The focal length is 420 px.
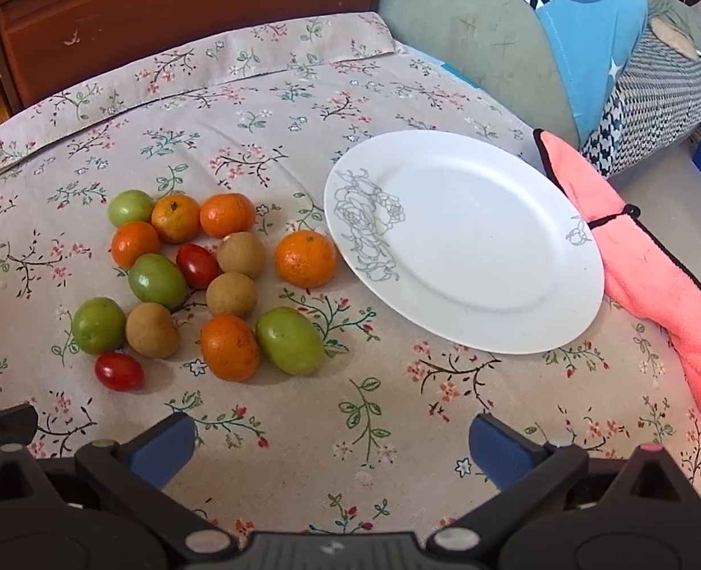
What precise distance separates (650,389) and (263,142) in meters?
0.34

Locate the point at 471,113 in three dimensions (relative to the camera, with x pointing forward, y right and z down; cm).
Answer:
(41.0, 12.9, -18.3)

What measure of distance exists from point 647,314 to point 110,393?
35.7 centimetres

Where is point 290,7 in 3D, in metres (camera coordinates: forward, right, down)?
(0.410, -0.064, -0.324)

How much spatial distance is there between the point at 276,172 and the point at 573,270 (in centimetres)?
22.5

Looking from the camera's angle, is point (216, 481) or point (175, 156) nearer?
point (216, 481)

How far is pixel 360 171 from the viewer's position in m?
0.29

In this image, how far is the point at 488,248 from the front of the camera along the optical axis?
11.04 inches

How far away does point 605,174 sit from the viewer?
0.49 m

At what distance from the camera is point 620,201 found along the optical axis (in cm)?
32.2

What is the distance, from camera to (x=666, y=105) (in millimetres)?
646

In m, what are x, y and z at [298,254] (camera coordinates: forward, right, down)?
(0.226, -0.028, -0.017)

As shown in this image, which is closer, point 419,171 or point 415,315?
point 415,315

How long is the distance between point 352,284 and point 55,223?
21.5 centimetres

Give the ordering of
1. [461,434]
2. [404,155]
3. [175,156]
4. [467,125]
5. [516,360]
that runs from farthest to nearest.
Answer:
1. [467,125]
2. [404,155]
3. [175,156]
4. [516,360]
5. [461,434]

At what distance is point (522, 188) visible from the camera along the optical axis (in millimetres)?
323

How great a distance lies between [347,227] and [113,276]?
0.15 metres

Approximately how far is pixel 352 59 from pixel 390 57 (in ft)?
0.16

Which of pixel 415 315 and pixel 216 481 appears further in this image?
pixel 415 315

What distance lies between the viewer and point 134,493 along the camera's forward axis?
6.2cm

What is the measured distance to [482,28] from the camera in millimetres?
406

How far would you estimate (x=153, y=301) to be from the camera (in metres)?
0.21

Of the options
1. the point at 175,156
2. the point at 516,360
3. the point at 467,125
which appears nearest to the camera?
the point at 516,360
